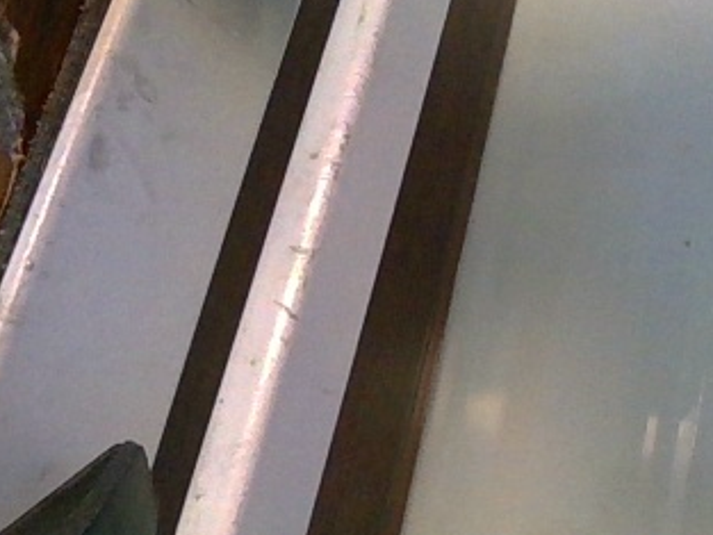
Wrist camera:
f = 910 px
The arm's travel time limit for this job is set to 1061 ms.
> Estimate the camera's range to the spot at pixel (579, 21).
Measured from the camera, the spot at pixel (579, 21) is 310 millimetres away.
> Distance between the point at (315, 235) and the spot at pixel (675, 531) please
The vector from the point at (315, 235) to the spot at pixel (675, 531) has a length of 174 millimetres.
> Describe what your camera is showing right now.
A close-up of shiny whitish panels or strips separated by dark brown diagonal bands, with a dark, pointed tip at the lower left.
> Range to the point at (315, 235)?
Measured from the camera, the point at (315, 235) is 102 millimetres away.
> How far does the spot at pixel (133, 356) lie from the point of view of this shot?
Relative to the camera, the spot at pixel (133, 356) sits at a depth of 111 millimetres.
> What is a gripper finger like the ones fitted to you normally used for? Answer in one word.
Grasping
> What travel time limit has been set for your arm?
The arm's travel time limit is 1061 ms.
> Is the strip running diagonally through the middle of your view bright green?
No, it's whitish.
